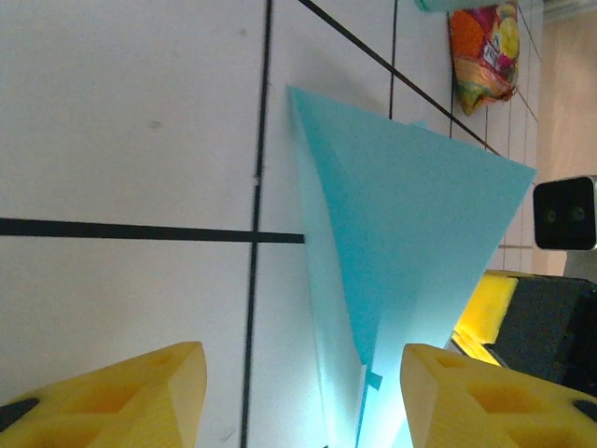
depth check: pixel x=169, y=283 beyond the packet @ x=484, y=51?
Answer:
no
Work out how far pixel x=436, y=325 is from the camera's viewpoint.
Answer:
approximately 15.9 cm
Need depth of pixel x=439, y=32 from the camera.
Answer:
approximately 26.6 cm
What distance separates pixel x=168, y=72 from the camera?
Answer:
approximately 10.9 cm
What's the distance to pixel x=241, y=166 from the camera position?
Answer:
approximately 13.1 cm
